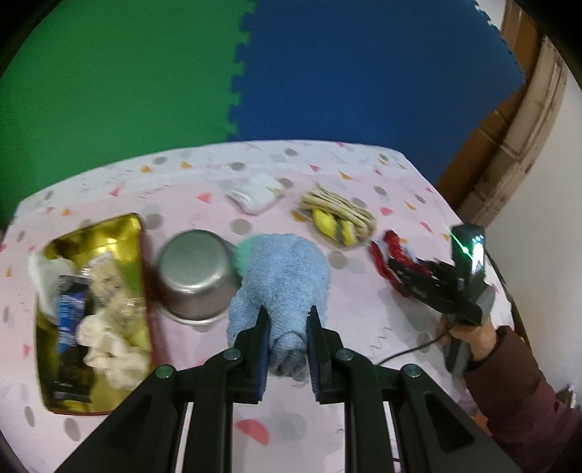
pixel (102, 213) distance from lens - 11.4 inches
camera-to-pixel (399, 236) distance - 15.4 inches
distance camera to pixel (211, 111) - 15.7 inches
